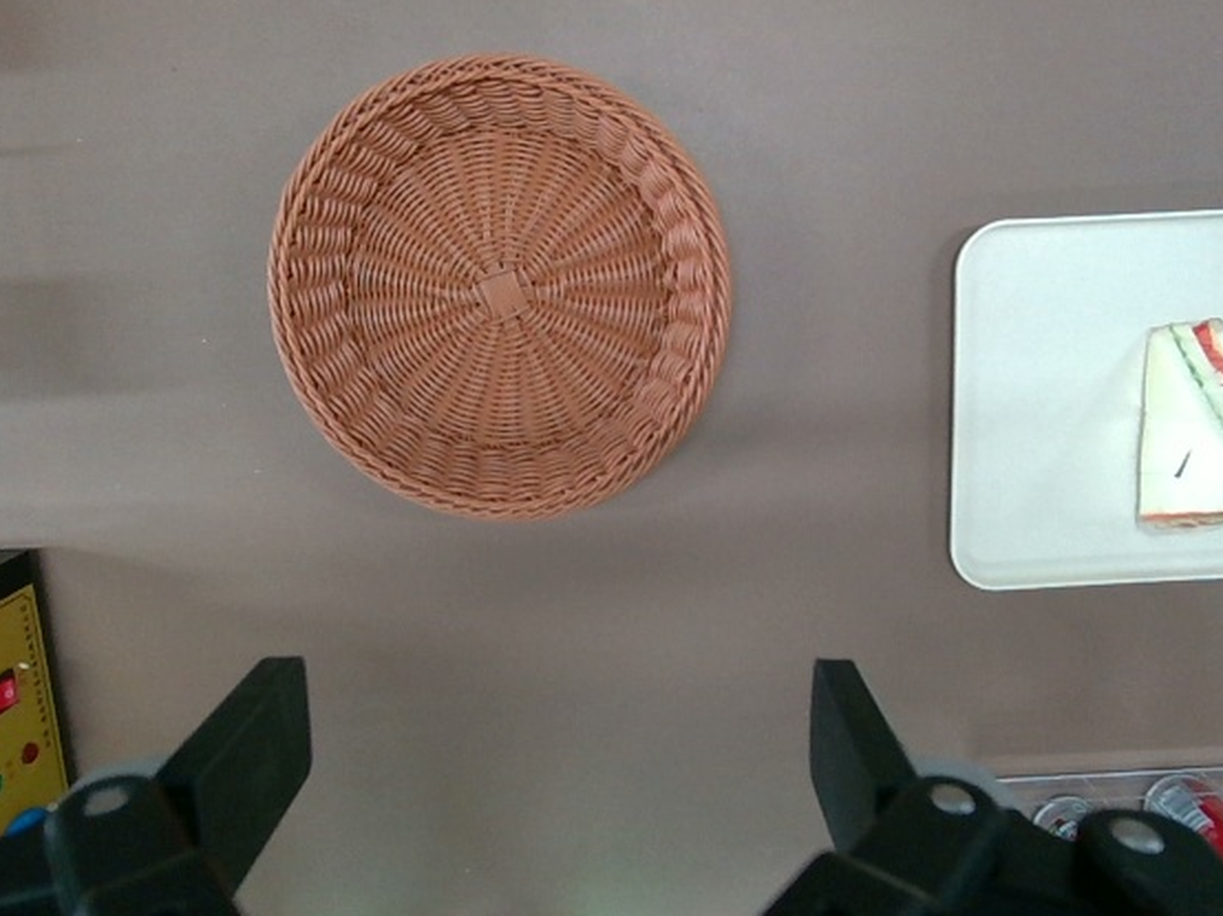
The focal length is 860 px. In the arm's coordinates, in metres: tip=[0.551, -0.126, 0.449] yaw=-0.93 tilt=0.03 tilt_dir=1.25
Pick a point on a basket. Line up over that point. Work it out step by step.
Basket: at (500, 285)
Where the gripper would land: (618, 382)
Gap right in the picture ≈ -0.080 m
Gap up in the picture ≈ 0.068 m
Picture right, in the arm's axes = (cos(yaw), sin(yaw)) = (cos(-0.93), sin(-0.93)) = (0.598, -0.802)
Picture up, in the arm's axes = (-sin(yaw), cos(yaw)) = (0.802, 0.598)
Move = gap right × picture right + gap up × picture up = -0.080 × (0.598, -0.802) + 0.068 × (0.802, 0.598) = (0.007, 0.105) m
New position = tip + move = (0.551, -0.126) + (0.007, 0.105) = (0.558, -0.021) m
Length of the move = √(0.007² + 0.105²) = 0.105 m
Lined up already (within 0.02 m)? 0.105 ≥ 0.02, so no
